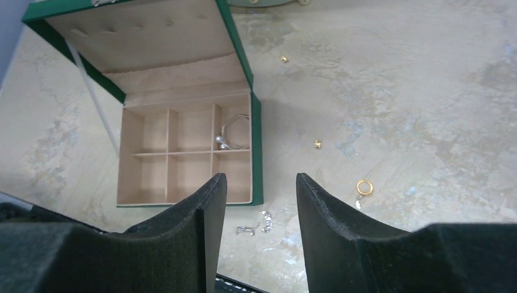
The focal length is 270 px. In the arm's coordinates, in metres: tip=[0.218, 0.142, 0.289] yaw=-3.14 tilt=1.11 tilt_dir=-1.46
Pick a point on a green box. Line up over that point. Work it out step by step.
Green box: pixel (160, 49)
Where the gripper would land: (300, 195)
Offset right in the picture: about -0.170 m
Offset up in the picture: about 0.189 m
Picture right, in the arm's axes = (cos(yaw), sin(yaw)) = (cos(-3.14), sin(-3.14)) = (-1.000, -0.002)
Picture up, in the arm's axes = (-sin(yaw), cos(yaw)) = (0.002, -1.000)
Move = offset right * picture right + offset up * picture up = -0.170 * (-1.000, -0.002) + 0.189 * (0.002, -1.000) = (0.170, -0.189) m
Target = tip + move = (0.218, 0.142) + (0.170, -0.189) = (0.388, -0.047) m
Length of the move = sqrt(0.170^2 + (-0.189)^2) = 0.254 m
Already lined up (within 0.02 m)? 0.254 >= 0.02, so no
